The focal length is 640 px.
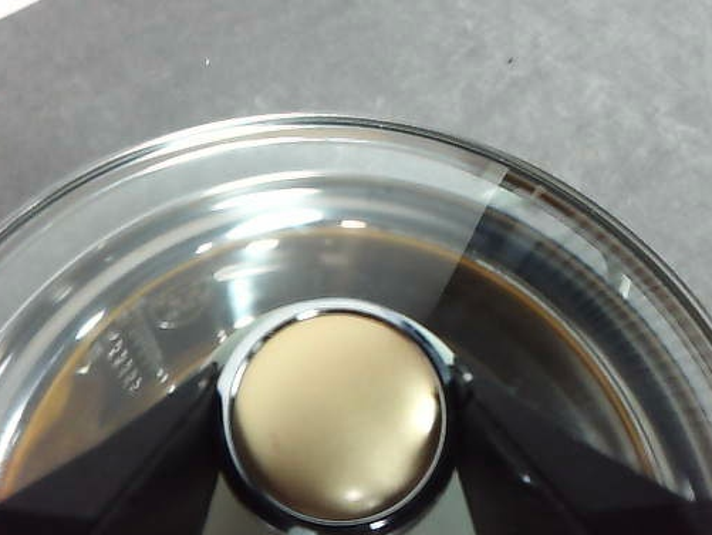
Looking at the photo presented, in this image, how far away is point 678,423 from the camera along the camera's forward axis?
0.178 m

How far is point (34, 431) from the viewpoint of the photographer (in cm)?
17.7

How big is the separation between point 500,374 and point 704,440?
5.5cm

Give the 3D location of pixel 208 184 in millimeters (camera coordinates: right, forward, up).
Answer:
(-48, 209, 27)

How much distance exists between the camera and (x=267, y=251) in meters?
0.210

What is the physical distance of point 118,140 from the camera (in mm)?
428

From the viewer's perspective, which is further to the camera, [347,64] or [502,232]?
[347,64]

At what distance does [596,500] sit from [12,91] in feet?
1.573

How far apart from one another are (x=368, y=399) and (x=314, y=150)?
0.126m

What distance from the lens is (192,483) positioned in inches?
4.05

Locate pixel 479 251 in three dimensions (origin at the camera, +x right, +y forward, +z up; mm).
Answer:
(40, 209, 5)

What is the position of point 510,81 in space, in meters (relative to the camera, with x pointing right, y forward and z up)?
(0.115, 0.481, 0.138)

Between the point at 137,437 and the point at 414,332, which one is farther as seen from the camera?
the point at 414,332

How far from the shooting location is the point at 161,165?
8.21 inches

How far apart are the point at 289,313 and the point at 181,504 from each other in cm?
3.7

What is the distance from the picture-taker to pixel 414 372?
113 mm

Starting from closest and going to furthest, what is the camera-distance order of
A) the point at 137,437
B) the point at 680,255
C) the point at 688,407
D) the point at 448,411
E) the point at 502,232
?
1. the point at 137,437
2. the point at 448,411
3. the point at 688,407
4. the point at 502,232
5. the point at 680,255

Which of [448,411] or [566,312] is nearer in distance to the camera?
[448,411]

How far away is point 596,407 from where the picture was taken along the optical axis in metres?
0.188

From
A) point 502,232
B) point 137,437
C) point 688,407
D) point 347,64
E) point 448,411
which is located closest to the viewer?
point 137,437

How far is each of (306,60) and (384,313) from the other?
39.8cm

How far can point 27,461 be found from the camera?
17.3 cm

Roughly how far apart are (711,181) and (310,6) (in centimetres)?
32.1
